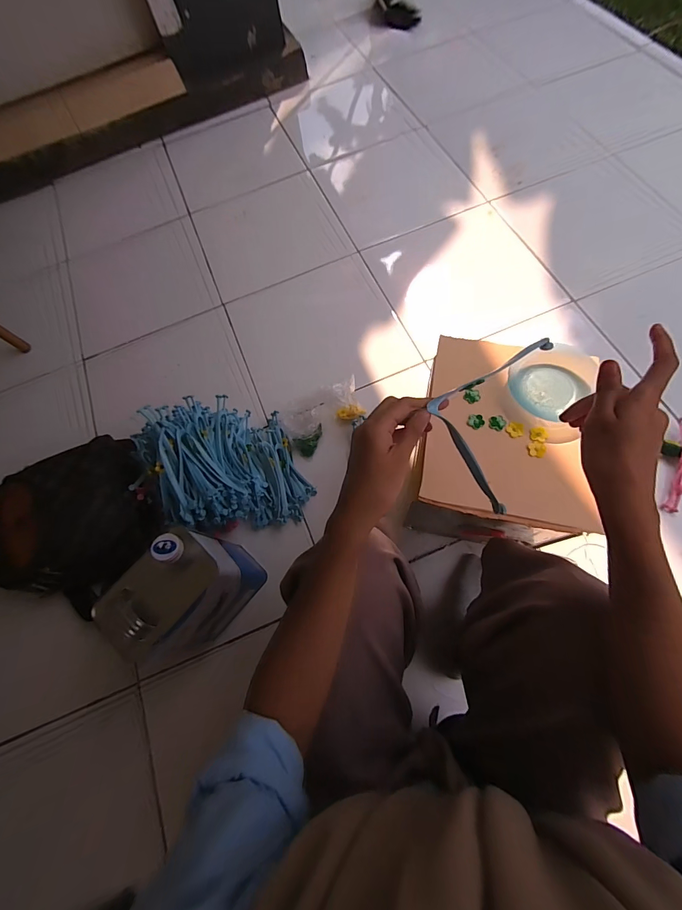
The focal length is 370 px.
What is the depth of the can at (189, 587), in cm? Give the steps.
Edges: (237, 544), (127, 661)
Physical size ~ 26.3 cm
Size in the image = sqrt((237 - 127)**2 + (661 - 544)**2) = 161 px
Distance = focal length * physical size / size in the image = 370 * 26.3 / 161 = 60.4 cm
